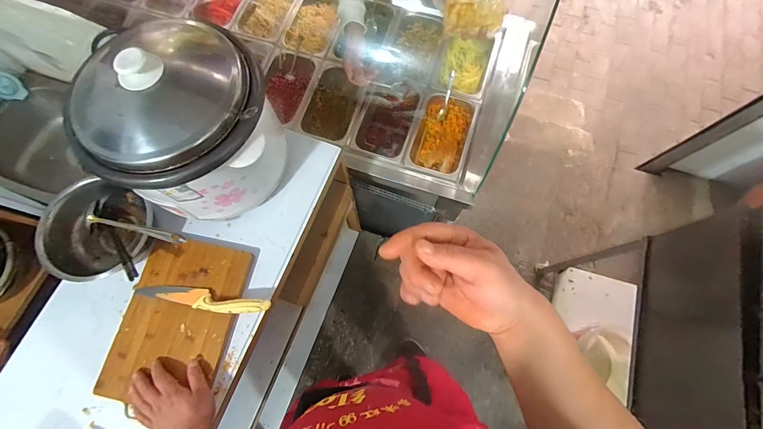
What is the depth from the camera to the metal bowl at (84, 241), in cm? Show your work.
Opposite edges: (33, 241), (152, 241)
Physical size parallel to the image plane ~ 23.1 cm
Size in the image = 152 - 33 = 119 px
Focal length ~ 350 px
Distance from the camera = focal length * physical size / size in the image = 350 * 23.1 / 119 = 67.9 cm
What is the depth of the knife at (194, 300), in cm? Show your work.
Opposite edges: (137, 287), (265, 311)
Physical size parallel to the image plane ~ 24.1 cm
Size in the image = sqrt((265 - 137)**2 + (311 - 287)**2) = 130 px
Distance from the camera = focal length * physical size / size in the image = 350 * 24.1 / 130 = 64.9 cm
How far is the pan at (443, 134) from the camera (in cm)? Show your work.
Opposite edges: (452, 97), (431, 170)
Physical size parallel to the image plane ~ 22.5 cm
Size in the image = sqrt((452 - 431)**2 + (170 - 97)**2) = 76 px
Distance from the camera = focal length * physical size / size in the image = 350 * 22.5 / 76 = 103.6 cm
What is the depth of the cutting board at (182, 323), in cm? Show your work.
Opposite edges: (189, 240), (123, 401)
Physical size parallel to the image plane ~ 32.4 cm
Size in the image = sqrt((189 - 123)**2 + (401 - 240)**2) = 174 px
Distance from the camera = focal length * physical size / size in the image = 350 * 32.4 / 174 = 65.2 cm
